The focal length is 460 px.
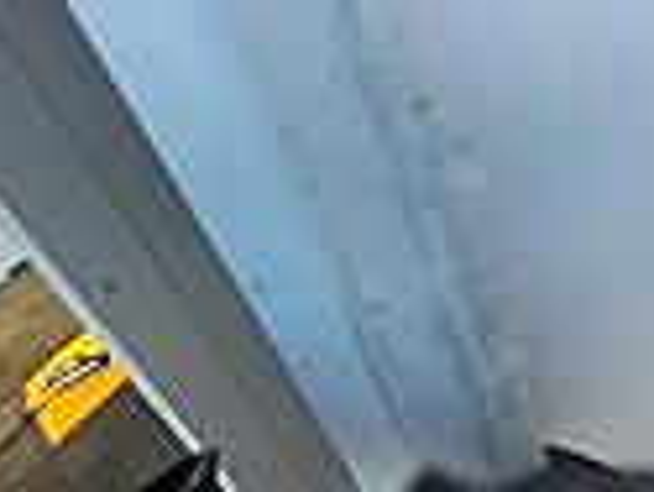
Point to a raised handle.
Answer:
[436,290]

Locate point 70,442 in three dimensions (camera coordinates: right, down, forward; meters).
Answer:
(-0.918, 0.704, 1.551)

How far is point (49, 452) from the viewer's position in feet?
5.089

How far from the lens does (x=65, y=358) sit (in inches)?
74.86

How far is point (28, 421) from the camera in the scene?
5.640ft

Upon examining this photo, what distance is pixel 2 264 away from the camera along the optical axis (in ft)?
5.891

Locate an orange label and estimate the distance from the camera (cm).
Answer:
(70, 379), 177.7 cm

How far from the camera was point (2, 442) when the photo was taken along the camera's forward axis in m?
1.673

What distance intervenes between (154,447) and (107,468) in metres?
0.176

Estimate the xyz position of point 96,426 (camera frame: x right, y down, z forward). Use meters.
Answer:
(-0.828, 0.650, 1.568)

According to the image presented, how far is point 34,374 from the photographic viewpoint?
1936mm

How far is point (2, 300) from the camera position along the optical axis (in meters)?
2.681

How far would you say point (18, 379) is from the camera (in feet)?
6.406
